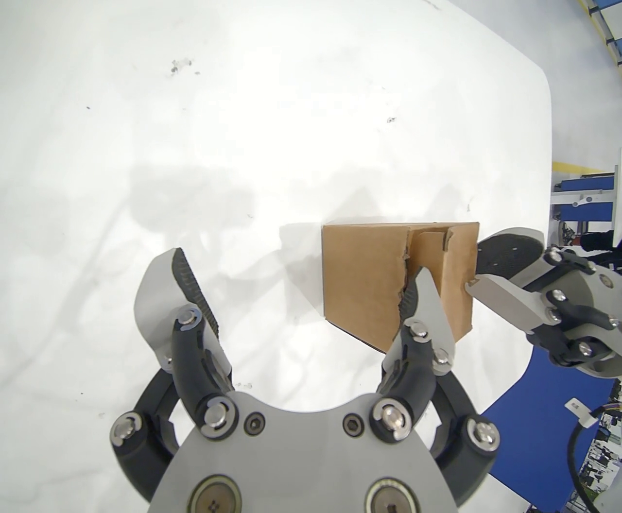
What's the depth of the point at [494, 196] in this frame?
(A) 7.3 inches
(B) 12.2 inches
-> B
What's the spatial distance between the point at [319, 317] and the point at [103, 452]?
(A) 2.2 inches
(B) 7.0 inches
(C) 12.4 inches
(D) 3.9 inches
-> B
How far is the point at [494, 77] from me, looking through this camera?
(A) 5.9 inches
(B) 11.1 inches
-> B
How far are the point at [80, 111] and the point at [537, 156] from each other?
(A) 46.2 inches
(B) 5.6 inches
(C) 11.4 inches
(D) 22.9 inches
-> D
